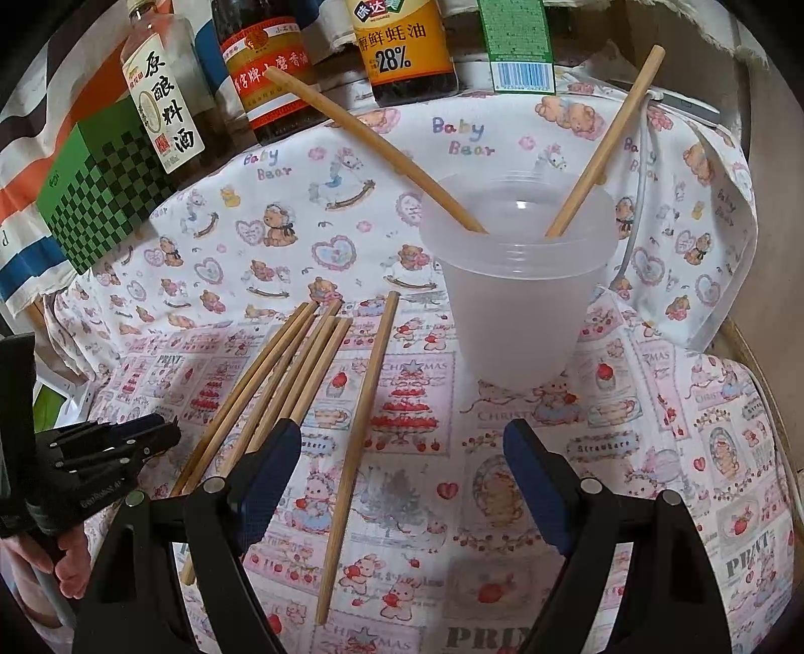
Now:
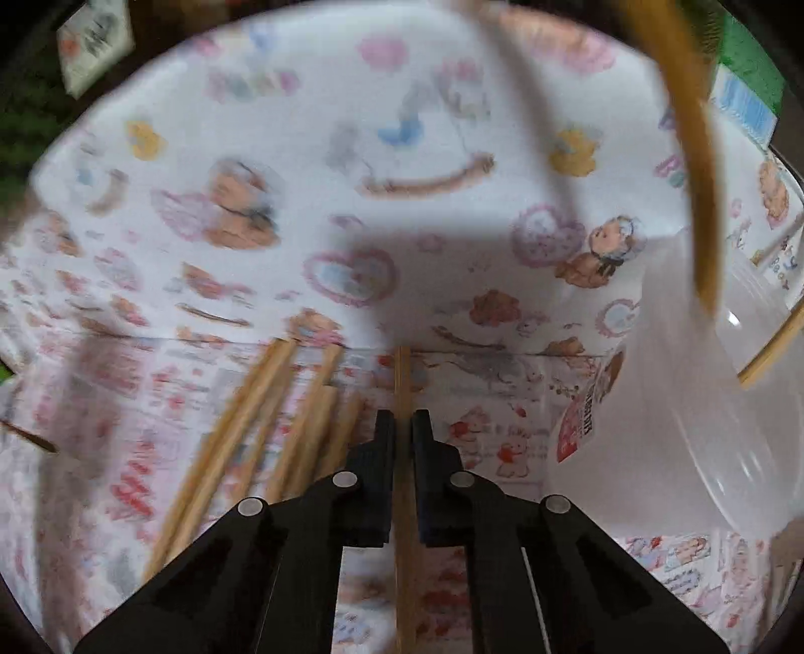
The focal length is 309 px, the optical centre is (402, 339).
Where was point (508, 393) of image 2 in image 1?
[437, 308]
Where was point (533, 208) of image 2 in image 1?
[401, 195]
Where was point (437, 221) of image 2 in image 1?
[362, 215]
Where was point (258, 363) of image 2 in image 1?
[294, 316]
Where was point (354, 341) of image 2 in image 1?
[346, 296]
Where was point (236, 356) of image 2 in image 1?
[282, 317]
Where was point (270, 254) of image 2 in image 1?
[295, 247]
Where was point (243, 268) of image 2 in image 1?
[283, 257]
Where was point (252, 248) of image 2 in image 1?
[286, 245]
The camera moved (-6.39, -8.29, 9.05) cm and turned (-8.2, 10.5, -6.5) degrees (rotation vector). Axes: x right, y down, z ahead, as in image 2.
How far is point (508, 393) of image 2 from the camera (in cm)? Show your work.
Match in image 1: (437, 308)
Lens distortion: small
Without the rotation = (437, 308) rotated by (8.2, -10.5, 6.5) degrees = (386, 264)
Parallax in y = 264 − 393 = -129 px
Pixels from centre = 264 − 339 = -75 px
Depth = (focal length × move down − pixels from centre × move ahead) / parallax = (309 × (-8.29) − (-75) × 9.05) / (-129) = (-2561.61 − (-678.75)) / (-129) = -1882.86 / (-129) = 14.6 cm
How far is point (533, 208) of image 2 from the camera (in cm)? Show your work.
Match in image 1: (401, 195)
Lens distortion: too large to triangulate
Depth by eye ≈ 8.5 cm
